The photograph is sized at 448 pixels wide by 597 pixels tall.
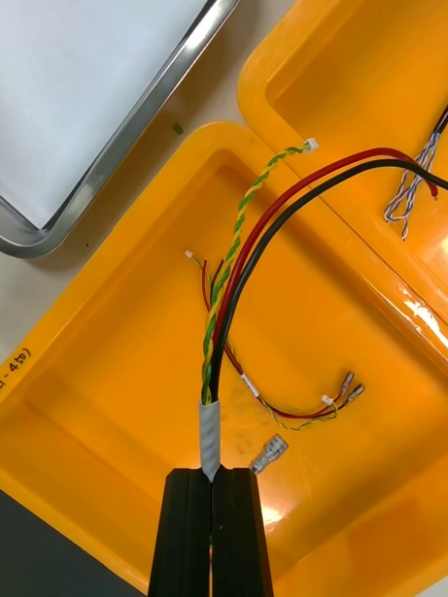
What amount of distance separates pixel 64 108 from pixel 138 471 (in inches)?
12.16

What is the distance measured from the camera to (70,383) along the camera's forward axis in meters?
0.329

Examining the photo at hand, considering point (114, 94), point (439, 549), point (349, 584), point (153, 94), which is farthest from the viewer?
point (349, 584)

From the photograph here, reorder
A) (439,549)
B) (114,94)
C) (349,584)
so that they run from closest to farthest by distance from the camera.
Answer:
(114,94)
(439,549)
(349,584)

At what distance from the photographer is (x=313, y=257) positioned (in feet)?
0.939

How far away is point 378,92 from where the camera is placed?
255mm

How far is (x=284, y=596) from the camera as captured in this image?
1.169 feet

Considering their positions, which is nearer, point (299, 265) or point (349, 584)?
point (299, 265)

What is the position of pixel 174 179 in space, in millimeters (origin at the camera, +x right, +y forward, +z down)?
(-28, 214, -67)

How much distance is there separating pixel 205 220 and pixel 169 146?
0.059 metres

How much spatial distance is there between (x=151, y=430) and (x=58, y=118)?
0.261 metres

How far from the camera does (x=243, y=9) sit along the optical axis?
245mm

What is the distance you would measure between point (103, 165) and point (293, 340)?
190 mm

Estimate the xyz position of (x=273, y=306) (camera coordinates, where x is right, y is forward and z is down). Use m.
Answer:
(0.038, 0.298, 0.006)

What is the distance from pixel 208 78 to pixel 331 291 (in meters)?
0.176

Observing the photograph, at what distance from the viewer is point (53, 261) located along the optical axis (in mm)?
301

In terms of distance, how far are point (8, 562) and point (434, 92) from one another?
56.0 centimetres

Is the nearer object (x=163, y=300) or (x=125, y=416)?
(x=163, y=300)

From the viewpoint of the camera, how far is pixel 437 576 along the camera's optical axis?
0.283m

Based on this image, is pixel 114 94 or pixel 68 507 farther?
pixel 68 507

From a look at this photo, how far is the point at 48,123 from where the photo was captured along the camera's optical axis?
0.879 ft

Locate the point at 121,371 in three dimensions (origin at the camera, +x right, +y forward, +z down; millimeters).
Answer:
(-86, 323, 62)

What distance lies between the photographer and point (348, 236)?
218 mm
